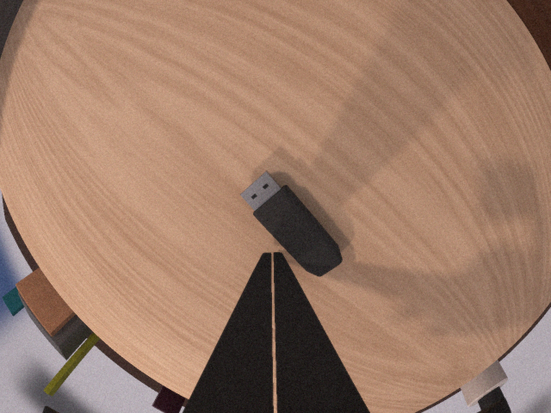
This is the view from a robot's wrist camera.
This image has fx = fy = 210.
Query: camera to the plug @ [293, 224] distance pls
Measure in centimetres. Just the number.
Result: 8.2
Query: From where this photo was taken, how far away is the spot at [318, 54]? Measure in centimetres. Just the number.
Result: 6.8
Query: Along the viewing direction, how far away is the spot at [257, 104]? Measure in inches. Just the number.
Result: 3.0
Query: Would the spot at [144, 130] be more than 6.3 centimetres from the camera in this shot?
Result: Yes
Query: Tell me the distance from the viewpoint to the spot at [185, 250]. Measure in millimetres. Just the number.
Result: 103
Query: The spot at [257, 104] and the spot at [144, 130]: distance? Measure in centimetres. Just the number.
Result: 5.8
